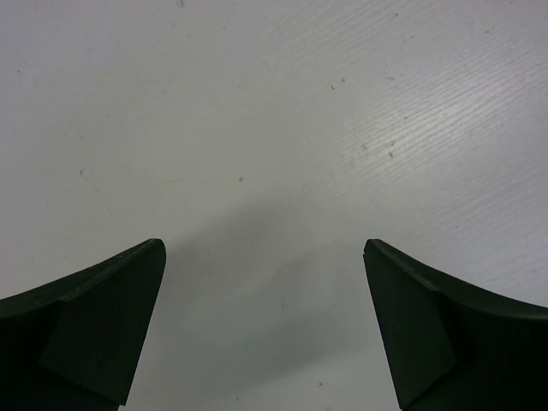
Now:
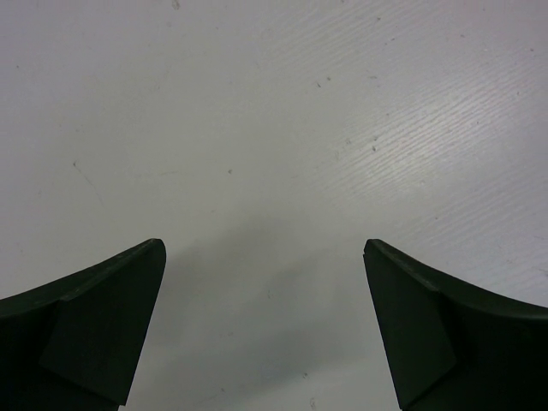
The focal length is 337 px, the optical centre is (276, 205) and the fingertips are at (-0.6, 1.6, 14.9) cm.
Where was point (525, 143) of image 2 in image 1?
out of view
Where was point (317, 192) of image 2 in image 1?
[331, 200]
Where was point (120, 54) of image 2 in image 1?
[123, 57]
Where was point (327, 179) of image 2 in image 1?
[342, 187]
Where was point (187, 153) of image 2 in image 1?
[194, 157]
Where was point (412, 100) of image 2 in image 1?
[432, 102]
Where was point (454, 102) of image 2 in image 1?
[477, 103]
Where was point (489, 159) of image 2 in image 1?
[513, 164]
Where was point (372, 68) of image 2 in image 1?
[389, 69]
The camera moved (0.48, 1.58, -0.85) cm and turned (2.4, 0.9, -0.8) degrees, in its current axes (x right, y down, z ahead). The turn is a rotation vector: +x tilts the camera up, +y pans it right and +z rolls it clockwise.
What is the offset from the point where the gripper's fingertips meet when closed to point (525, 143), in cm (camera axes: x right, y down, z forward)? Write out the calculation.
Same point in image 1: out of view, so can't triangulate
Depth ≈ 21.4 cm
Right of the camera ≈ 16.0 cm
Down from the camera ≈ -4.0 cm
From the fingertips = (right, down, depth) − fingertips = (16.0, -4.0, 21.4) − (-0.6, 1.6, 14.9) = (16.6, -5.6, 6.5) cm
Between the fingers? no
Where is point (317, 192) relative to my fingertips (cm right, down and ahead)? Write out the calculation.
Same point in image 1: (331, 200)
Lens distortion: small
With the camera's turn undone = (331, 200) rotated by (-2.4, -0.9, 0.8) degrees = (326, 215)
Parallax in y = 215 − 192 = 23 px
Pixels from centre = 215 − 205 = 10 px
Depth = (focal length × move down − pixels from centre × move ahead) / parallax = (337 × 1.58 − 10 × (-0.85)) / 23 = (532.46 − (-8.5)) / 23 = 540.96 / 23 = 23.5 cm
Right of the camera = (x − centre x) × depth / focal length = (317 − 276) × 23.5 / 337 = 2.9 cm
Down from the camera = (y − centre y) × depth / focal length = (192 − 205) × 23.5 / 337 = -0.9 cm
From the fingertips = (right, down, depth) − fingertips = (2.9, -0.9, 23.5) − (-0.6, 1.6, 14.9) = (3.5, -2.5, 8.6) cm
Between the fingers? no
